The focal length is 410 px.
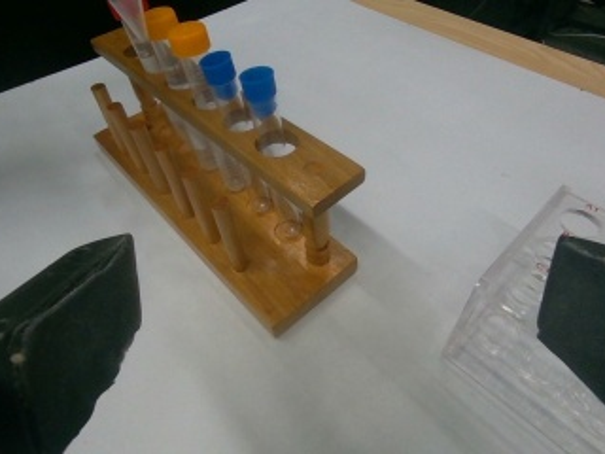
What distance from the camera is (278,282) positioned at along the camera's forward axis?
0.784ft

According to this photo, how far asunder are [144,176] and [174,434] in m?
0.184

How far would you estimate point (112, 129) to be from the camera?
304 millimetres

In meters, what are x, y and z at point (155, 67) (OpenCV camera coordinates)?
(-0.094, -0.103, 0.261)

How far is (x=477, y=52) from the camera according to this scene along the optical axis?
0.427 metres

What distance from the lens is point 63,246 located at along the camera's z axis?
284 mm

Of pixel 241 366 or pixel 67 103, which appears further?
pixel 67 103

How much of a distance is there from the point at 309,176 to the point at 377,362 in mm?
107

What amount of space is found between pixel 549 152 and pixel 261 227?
9.23 inches

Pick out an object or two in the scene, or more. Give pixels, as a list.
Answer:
- wooden rack [227,190]

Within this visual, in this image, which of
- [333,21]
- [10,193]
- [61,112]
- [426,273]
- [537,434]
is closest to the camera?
[537,434]

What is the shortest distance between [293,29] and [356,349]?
398 millimetres

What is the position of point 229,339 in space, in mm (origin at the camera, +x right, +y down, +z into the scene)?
(-42, 64, 234)

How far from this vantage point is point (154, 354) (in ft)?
0.754

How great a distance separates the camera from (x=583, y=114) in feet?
1.154

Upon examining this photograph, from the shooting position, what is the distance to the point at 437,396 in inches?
8.23

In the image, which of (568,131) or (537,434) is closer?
(537,434)

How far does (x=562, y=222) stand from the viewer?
188 millimetres
